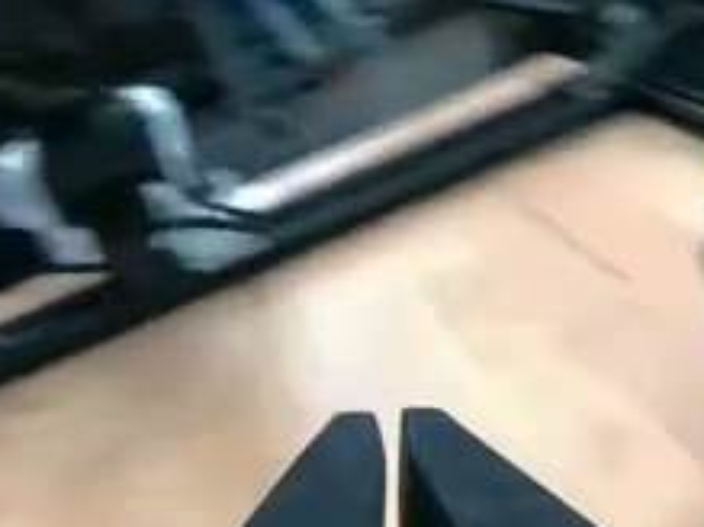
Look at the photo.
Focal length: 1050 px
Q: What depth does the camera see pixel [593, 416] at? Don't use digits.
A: four hundred sixty-five millimetres
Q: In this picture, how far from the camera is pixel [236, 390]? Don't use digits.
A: five hundred ninety-six millimetres
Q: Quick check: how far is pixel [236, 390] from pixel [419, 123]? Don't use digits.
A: three hundred fifty-two millimetres
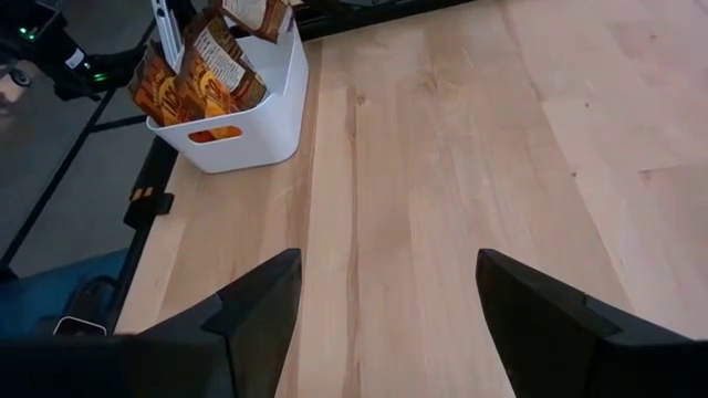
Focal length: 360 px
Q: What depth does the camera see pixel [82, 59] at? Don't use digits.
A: five hundred eighty-three millimetres
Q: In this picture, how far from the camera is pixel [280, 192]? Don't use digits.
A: three hundred seventy millimetres
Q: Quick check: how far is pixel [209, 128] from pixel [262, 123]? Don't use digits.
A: fifty-two millimetres
